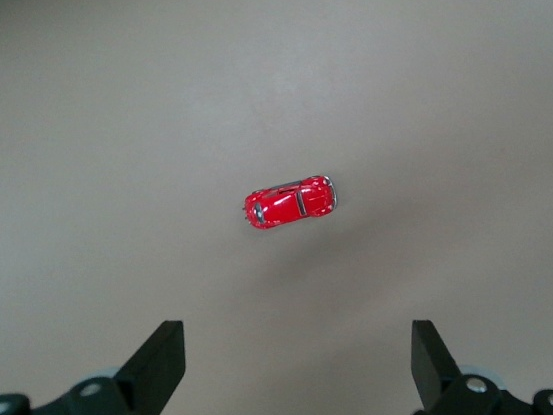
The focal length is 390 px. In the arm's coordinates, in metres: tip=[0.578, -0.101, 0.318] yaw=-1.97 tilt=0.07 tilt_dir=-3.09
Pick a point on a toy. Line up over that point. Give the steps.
Toy: pixel (289, 203)
Where the gripper would land: (306, 198)
Offset right in the image ≈ -0.020 m
Offset up in the image ≈ -0.005 m
Image right, in the arm's axes = (cos(yaw), sin(yaw)) = (cos(-1.97), sin(-1.97)) = (-0.389, -0.921)
Image up, in the arm's axes = (-sin(yaw), cos(yaw)) = (0.921, -0.389)
Move = offset right * image right + offset up * image up = -0.020 * (-0.389, -0.921) + (-0.005) * (0.921, -0.389) = (0.003, 0.020) m
Goal = tip + move = (0.578, -0.101) + (0.003, 0.020) = (0.581, -0.081) m
Length of the move = sqrt(0.003^2 + 0.020^2) = 0.02022 m
Lined up already (within 0.02 m)? 0.02022 >= 0.02, so no
